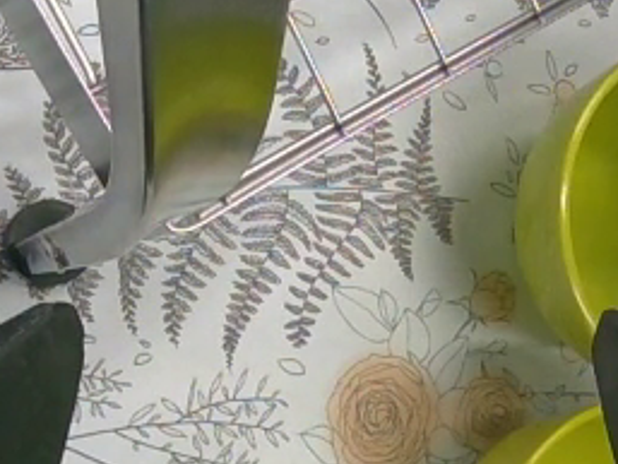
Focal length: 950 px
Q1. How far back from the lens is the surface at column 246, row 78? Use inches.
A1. 4.4 inches.

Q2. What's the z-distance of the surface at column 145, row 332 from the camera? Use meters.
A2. 0.273 meters.

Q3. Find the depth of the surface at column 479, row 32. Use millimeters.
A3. 325 millimeters.

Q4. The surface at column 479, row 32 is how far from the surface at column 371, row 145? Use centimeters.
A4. 6.0 centimeters.

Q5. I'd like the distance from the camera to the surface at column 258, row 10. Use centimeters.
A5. 10.3 centimeters.

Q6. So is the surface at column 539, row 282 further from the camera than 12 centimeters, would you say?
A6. Yes.

